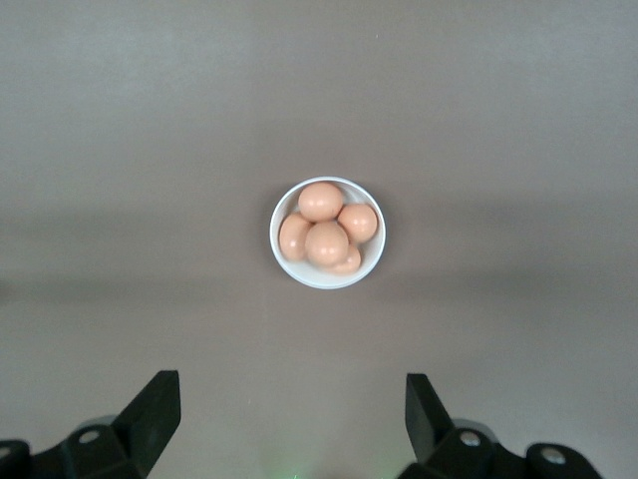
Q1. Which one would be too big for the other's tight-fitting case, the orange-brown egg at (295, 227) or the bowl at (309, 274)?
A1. The bowl

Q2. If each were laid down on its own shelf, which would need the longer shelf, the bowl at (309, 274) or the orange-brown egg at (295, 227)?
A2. The bowl

